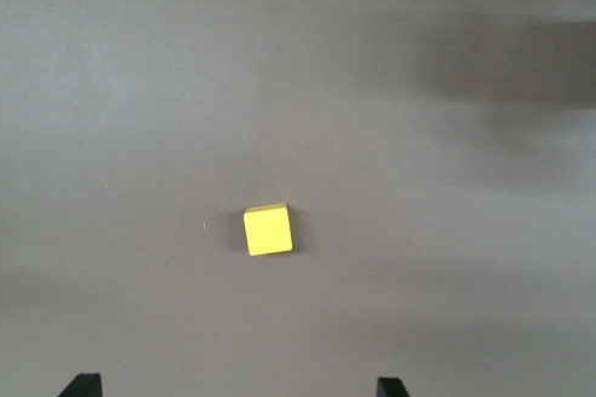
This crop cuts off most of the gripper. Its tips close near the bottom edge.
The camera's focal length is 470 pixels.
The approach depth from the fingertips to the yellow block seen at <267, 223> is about 14.2 in.
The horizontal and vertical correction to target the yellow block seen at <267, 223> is 0.2 in to the right and 0.5 in up.
